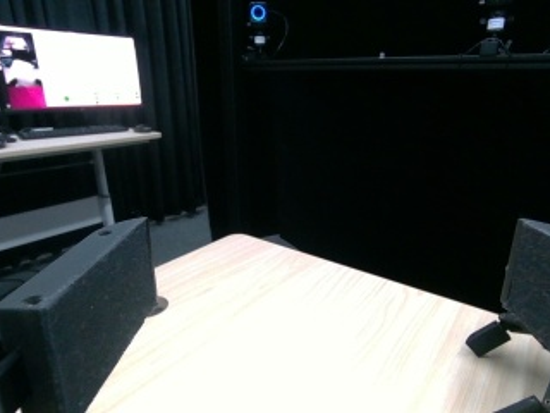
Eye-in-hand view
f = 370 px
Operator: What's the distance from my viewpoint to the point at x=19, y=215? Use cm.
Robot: roughly 181.9 centimetres
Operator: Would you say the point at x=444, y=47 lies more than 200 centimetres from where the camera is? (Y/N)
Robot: N
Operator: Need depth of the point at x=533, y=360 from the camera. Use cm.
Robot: roughly 37.6 centimetres
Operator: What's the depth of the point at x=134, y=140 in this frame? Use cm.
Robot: roughly 173.2 centimetres
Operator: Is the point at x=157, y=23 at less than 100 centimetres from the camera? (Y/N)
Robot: N
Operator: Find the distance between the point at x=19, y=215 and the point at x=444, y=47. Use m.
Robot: roughly 1.935 metres
